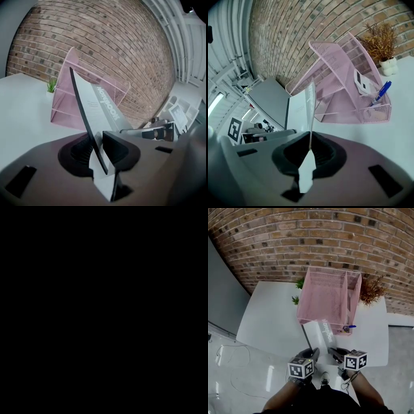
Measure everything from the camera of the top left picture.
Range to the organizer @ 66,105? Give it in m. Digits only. 0.213
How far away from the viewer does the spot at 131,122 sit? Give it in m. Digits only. 1.323
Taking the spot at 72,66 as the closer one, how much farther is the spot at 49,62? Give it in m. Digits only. 0.194
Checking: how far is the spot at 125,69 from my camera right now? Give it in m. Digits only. 0.611
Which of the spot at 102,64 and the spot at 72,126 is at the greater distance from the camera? spot at 102,64
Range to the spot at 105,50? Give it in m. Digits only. 0.447
